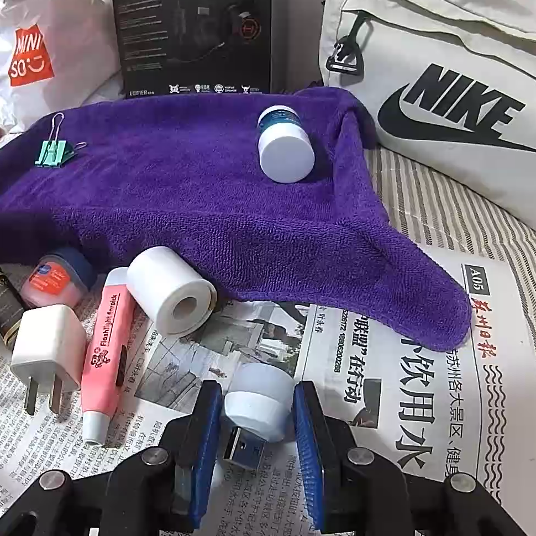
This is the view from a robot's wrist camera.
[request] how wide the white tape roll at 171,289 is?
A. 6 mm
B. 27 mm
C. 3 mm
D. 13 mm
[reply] B
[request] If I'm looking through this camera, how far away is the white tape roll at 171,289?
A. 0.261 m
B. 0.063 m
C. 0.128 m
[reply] C
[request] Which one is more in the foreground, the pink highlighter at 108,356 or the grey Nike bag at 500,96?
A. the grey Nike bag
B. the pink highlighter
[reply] B
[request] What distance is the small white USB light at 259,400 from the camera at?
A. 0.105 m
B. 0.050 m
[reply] A
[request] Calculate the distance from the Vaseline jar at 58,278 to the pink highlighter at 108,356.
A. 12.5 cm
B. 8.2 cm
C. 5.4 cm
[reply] C
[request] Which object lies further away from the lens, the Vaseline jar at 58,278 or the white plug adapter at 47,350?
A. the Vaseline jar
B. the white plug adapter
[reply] A
